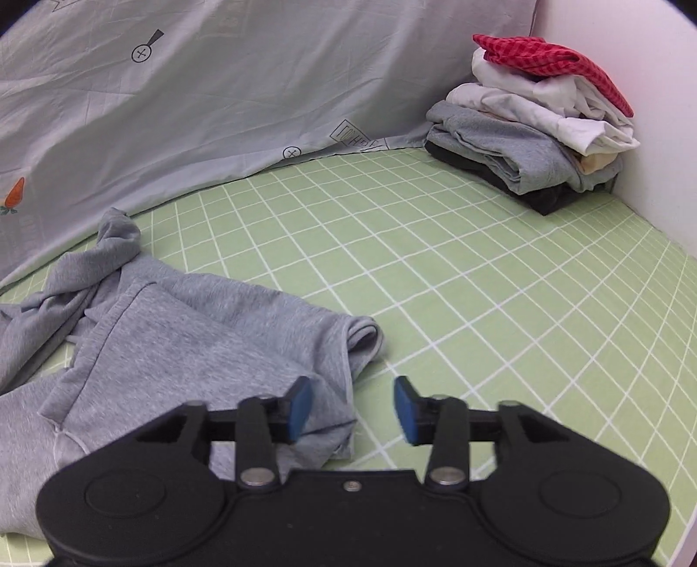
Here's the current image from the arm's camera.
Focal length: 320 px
In terms of distance to the camera, which is greater: the spot at (332, 113) or the spot at (603, 292)?
Answer:
spot at (332, 113)
What's the camera's distance to the spot at (79, 273)? [cm] Leave out the unit.
Answer:
23.4
How far from the spot at (487, 57) is the spot at (79, 273)? [cm] Leave out the unit.
Answer:
58.4
